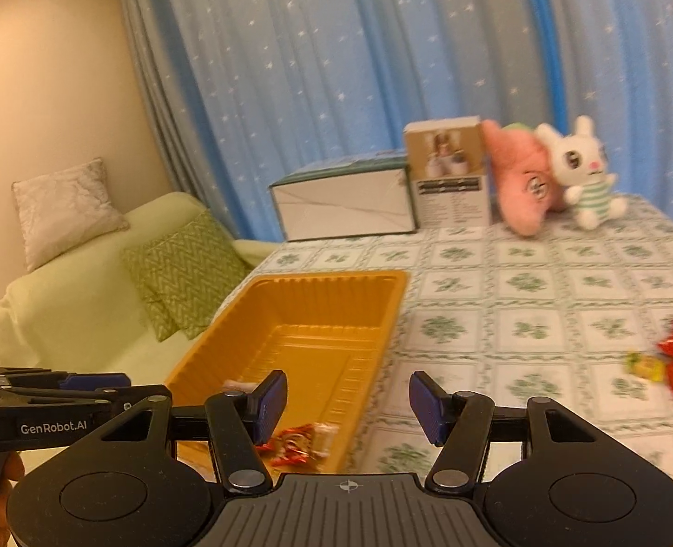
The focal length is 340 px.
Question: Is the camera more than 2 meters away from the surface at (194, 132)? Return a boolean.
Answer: false

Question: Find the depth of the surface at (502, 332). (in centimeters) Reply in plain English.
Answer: The surface at (502, 332) sits 34.5 centimeters from the camera.

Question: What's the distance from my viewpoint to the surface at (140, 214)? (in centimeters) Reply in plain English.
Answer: In camera coordinates, the surface at (140, 214) has a depth of 125.1 centimeters.

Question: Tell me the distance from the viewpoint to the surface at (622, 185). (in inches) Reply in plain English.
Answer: Relative to the camera, the surface at (622, 185) sits at a depth of 22.3 inches.

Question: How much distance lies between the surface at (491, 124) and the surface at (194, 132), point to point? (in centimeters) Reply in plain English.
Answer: A straight line from the surface at (491, 124) to the surface at (194, 132) would be 120.7 centimeters long.

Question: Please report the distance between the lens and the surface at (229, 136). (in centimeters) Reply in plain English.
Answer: Measured from the camera, the surface at (229, 136) is 124.7 centimeters away.

